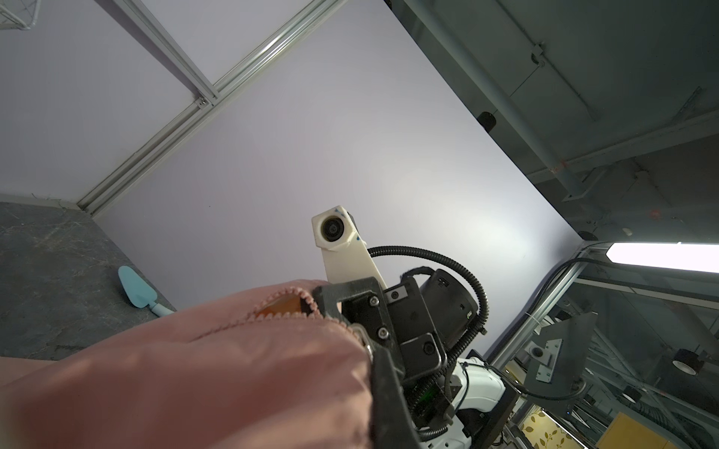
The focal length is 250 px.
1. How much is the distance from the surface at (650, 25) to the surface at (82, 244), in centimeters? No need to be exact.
307 cm
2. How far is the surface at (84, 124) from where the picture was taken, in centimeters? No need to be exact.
49 cm
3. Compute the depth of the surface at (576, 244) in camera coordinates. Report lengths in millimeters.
805 mm
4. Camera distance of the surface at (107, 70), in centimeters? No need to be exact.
46 cm
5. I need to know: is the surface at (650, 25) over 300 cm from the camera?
No
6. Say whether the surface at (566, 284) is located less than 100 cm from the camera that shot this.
Yes
